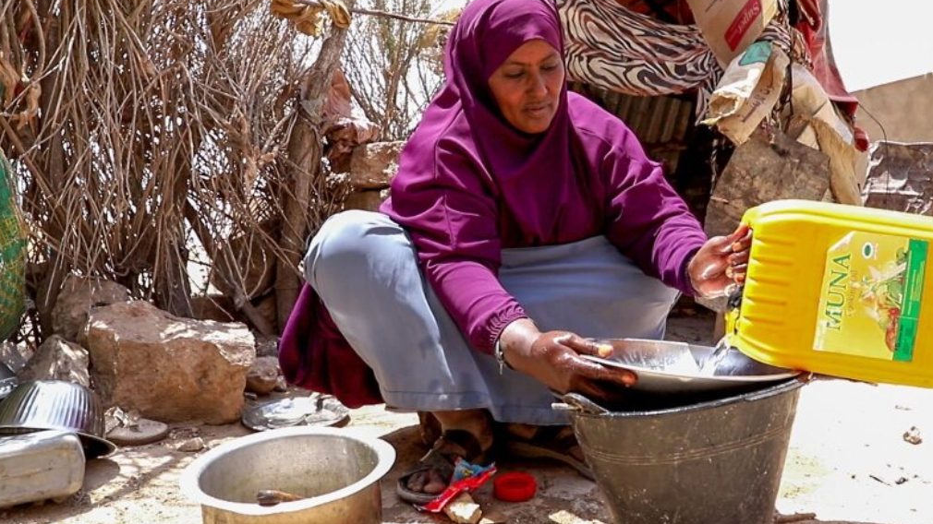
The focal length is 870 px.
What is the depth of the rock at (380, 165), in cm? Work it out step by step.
Edges: (349, 165), (397, 165)
Actual size ≈ 21.7 cm
Apparent size = 397 - 349 = 48 px
Depth = focal length · actual size / apparent size = 870 · 21.7 / 48 = 393.3 cm
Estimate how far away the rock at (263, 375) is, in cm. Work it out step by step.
Edges: (245, 385), (285, 385)
Actual size ≈ 14.4 cm
Apparent size = 285 - 245 = 40 px
Depth = focal length · actual size / apparent size = 870 · 14.4 / 40 = 313.2 cm
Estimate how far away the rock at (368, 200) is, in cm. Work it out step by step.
Edges: (345, 200), (384, 199)
Actual size ≈ 18.0 cm
Apparent size = √((384 - 345)² + (200 - 199)²) = 39 px
Depth = focal length · actual size / apparent size = 870 · 18.0 / 39 = 401.5 cm
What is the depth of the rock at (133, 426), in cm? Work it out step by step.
Edges: (106, 413), (168, 434)
Actual size ≈ 20.4 cm
Apparent size = √((168 - 106)² + (434 - 413)²) = 65 px
Depth = focal length · actual size / apparent size = 870 · 20.4 / 65 = 273.0 cm
